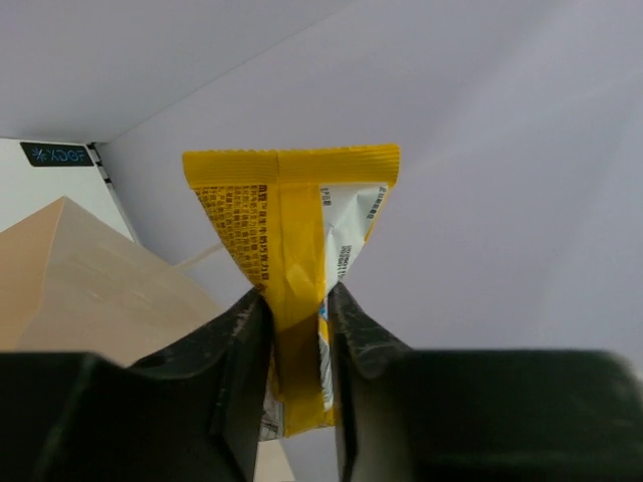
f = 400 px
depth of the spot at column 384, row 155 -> That's 0.112 metres.
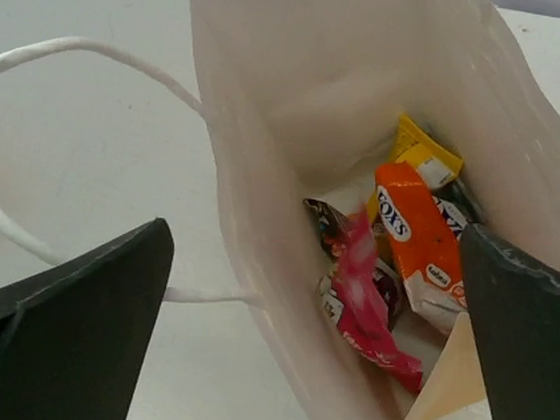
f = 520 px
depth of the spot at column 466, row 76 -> That's 0.257 metres.
